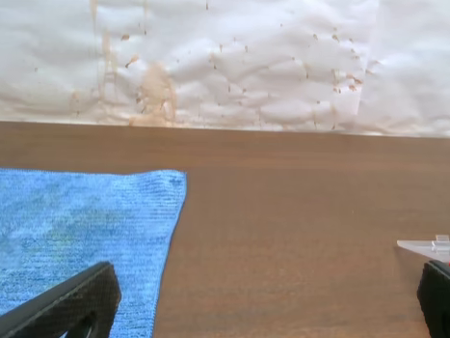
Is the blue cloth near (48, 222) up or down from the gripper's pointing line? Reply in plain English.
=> It's down.
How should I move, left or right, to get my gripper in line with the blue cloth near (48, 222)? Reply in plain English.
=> Left for the blue cloth.
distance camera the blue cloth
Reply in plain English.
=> The depth is 33.4 centimeters.
